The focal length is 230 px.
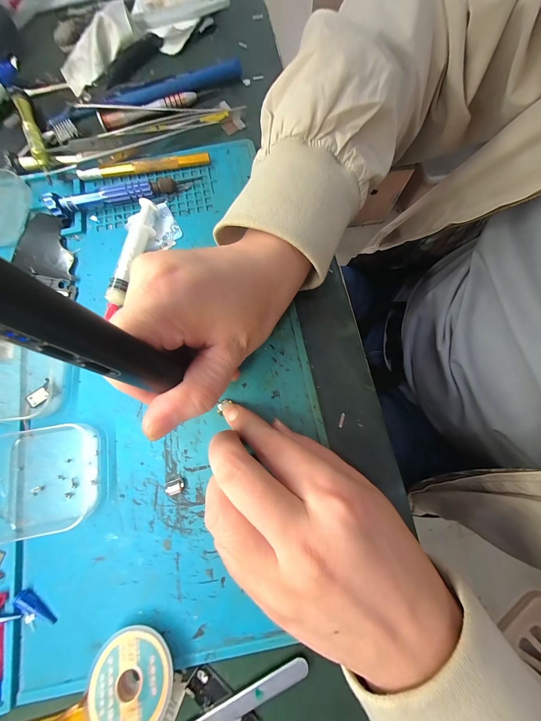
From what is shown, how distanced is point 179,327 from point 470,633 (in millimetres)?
181

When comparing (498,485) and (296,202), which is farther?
(498,485)

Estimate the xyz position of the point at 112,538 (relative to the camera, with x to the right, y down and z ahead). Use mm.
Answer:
(-102, 115, 149)

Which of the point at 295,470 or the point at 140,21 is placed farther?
the point at 140,21

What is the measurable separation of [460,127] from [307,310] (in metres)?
0.20

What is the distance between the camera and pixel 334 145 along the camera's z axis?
139 mm

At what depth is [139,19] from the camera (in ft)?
0.79

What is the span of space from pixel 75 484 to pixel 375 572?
0.18 m

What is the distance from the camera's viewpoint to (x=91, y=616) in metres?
0.14

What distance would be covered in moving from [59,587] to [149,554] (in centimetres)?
5.7

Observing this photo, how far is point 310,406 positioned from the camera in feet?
0.54

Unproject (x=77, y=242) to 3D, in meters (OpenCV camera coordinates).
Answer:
(-0.163, -0.100, 0.196)

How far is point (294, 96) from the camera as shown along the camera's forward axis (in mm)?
138

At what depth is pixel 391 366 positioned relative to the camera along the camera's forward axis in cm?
35.1

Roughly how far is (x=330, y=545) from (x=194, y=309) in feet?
0.37

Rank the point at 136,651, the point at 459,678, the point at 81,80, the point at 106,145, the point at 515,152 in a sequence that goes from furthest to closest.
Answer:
1. the point at 81,80
2. the point at 106,145
3. the point at 515,152
4. the point at 136,651
5. the point at 459,678

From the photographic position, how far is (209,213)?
0.20 metres

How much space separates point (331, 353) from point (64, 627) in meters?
0.24

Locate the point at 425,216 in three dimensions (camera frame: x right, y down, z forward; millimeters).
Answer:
(176, -163, 262)

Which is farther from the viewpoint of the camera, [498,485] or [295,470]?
[498,485]

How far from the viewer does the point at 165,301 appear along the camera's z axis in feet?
0.31

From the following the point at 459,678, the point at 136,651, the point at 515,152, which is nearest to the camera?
the point at 459,678

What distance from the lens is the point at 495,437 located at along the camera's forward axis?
0.24 m
